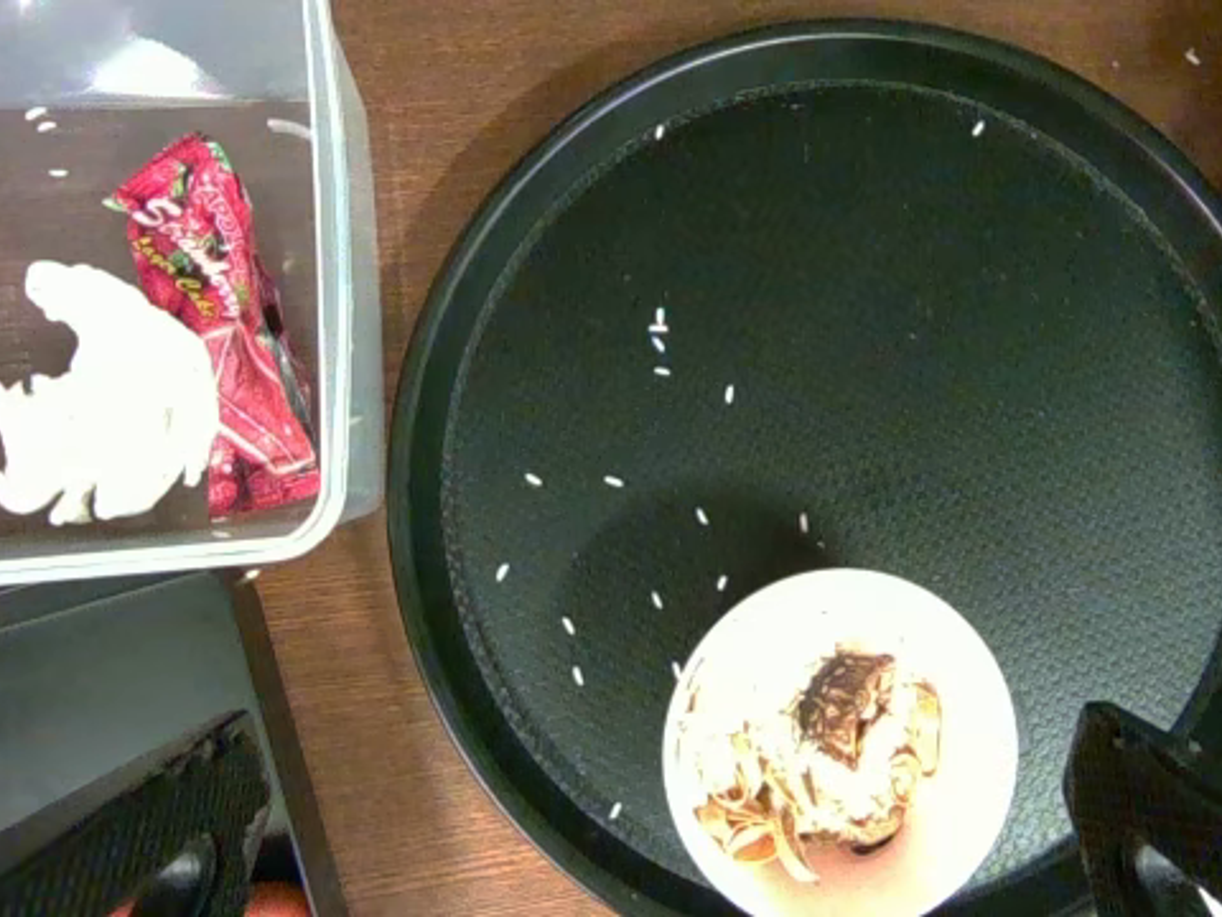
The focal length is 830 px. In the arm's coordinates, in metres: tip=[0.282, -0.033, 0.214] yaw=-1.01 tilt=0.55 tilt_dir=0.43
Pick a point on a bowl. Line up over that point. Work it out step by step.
Bowl: at (838, 742)
Going straight down, the gripper lands at: (624, 598)
Gap right in the picture ≈ 0.075 m
Gap up in the picture ≈ -0.047 m
Picture right, in the arm's axes = (cos(yaw), sin(yaw)) = (cos(-1.01), sin(-1.01)) = (0.532, -0.847)
Picture up, in the arm's axes = (-sin(yaw), cos(yaw)) = (0.847, 0.532)
Move = gap right × picture right + gap up × picture up = 0.075 × (0.532, -0.847) + (-0.047) × (0.847, 0.532) = (0.000, -0.089) m
Goal = tip + move = (0.282, -0.033) + (0.000, -0.089) = (0.282, -0.122) m
Length of the move = √(0.000² + (-0.089)²) = 0.089 m
Lined up to begin with (within 0.02 m)? 0.089 ≥ 0.02, so no
